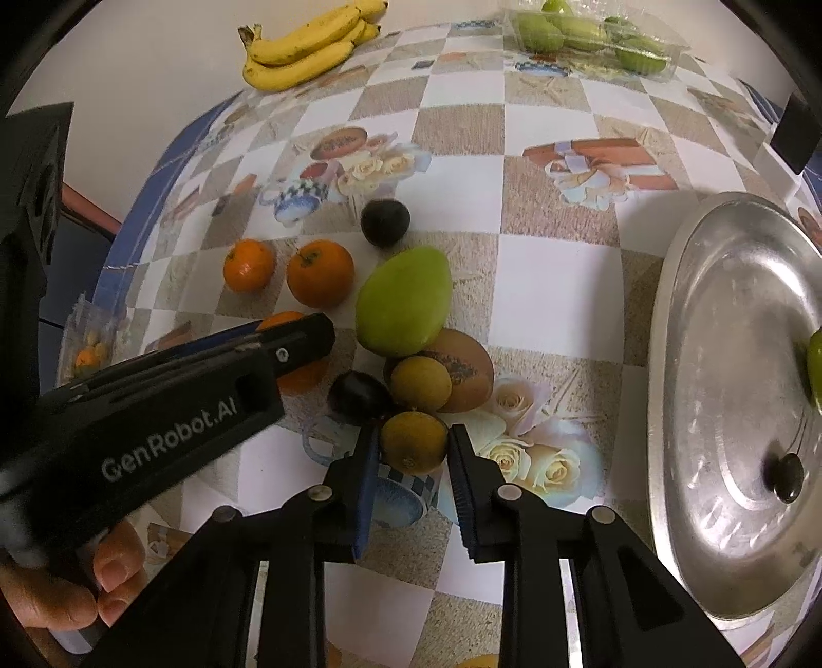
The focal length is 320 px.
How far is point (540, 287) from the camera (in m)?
0.139
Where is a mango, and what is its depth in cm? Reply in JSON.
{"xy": [404, 302], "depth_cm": 12.3}
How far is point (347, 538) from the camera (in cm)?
6.5
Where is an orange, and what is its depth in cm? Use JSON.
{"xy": [321, 270], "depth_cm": 14.5}
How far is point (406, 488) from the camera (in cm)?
13.5
